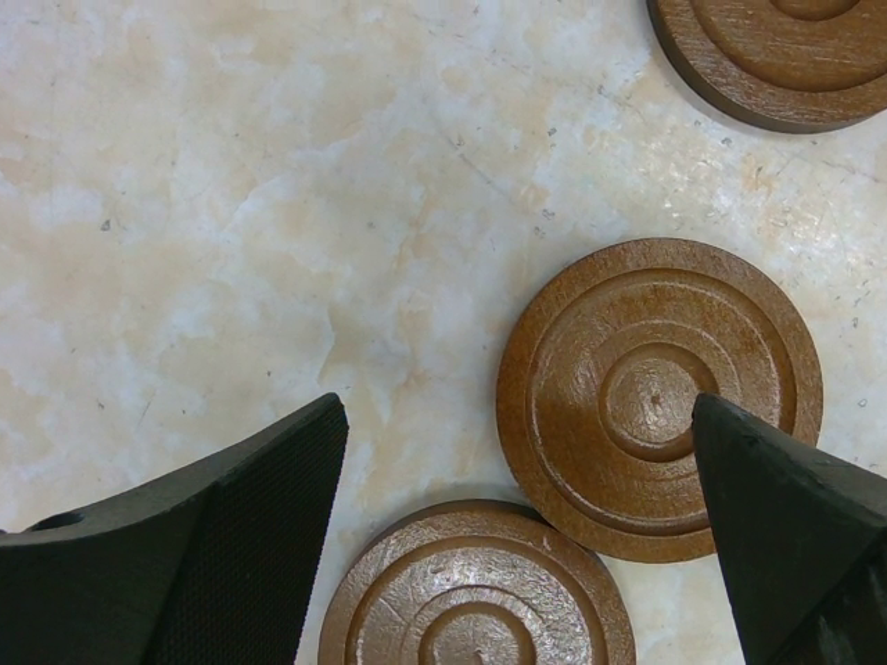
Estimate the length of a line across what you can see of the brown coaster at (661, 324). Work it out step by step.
True span ≈ 11.0 cm
Edge pixels: (540, 513), (764, 274)
Apparent span = √((764 − 540)² + (513 − 274)²) = 328 px
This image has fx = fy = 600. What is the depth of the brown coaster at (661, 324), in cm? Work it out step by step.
Depth = focal length × true span ÷ apparent span = 600 × 11.0 ÷ 328 = 20.1 cm
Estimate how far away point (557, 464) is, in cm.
20.4
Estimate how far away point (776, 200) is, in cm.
20.8
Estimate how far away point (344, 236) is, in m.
0.209
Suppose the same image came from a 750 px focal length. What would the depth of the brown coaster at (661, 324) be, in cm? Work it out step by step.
Depth = focal length × true span ÷ apparent span = 750 × 11.0 ÷ 328 = 25.2 cm
